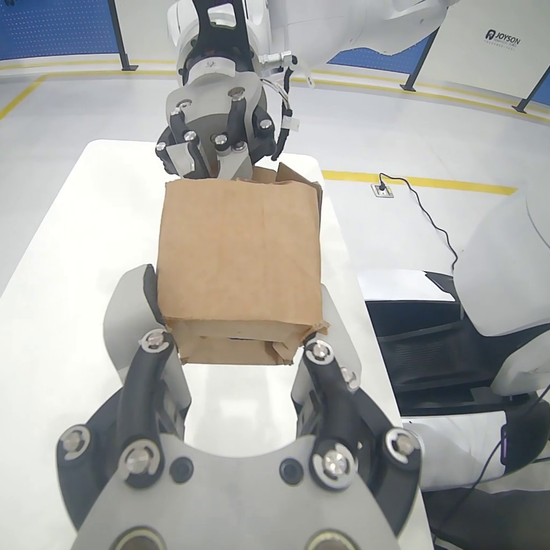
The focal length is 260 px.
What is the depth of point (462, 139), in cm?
207.0
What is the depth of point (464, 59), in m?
2.326
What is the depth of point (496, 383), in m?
0.546
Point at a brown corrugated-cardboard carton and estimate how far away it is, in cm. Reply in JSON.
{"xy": [238, 248], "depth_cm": 10.4}
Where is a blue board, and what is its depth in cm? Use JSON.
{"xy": [29, 28], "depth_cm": 212.4}
